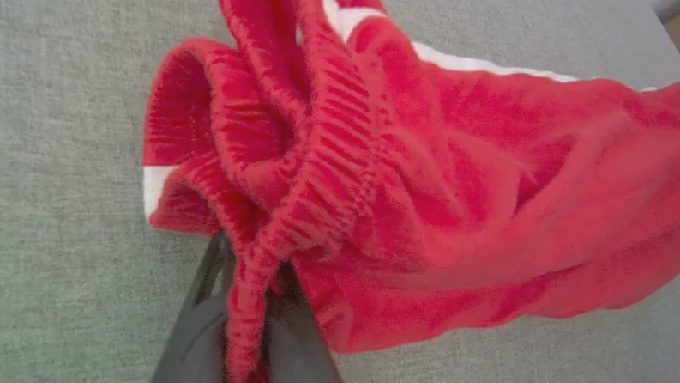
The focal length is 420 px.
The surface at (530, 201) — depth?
14.4 centimeters
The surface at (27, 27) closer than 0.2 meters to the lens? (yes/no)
yes
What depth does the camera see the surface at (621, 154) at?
18.6 centimeters
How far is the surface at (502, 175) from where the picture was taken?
13.6 centimeters
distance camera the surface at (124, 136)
11.3 centimeters
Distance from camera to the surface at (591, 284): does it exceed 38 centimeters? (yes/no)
no
